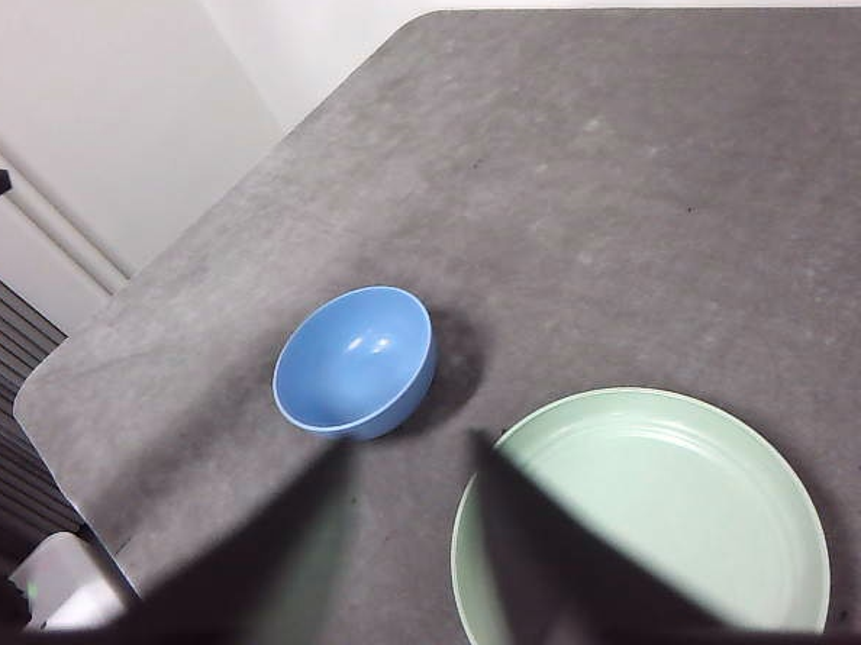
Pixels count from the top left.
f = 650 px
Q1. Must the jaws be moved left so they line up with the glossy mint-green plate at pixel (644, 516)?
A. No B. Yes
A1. A.

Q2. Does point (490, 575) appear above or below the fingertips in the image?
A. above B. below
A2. B.

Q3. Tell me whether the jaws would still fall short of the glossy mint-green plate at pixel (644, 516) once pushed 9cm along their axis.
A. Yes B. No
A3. A.

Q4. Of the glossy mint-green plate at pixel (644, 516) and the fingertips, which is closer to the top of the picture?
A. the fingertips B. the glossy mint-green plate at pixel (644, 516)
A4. A.

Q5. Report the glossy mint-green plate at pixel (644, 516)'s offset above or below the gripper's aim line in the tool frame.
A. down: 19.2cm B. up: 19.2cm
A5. A.

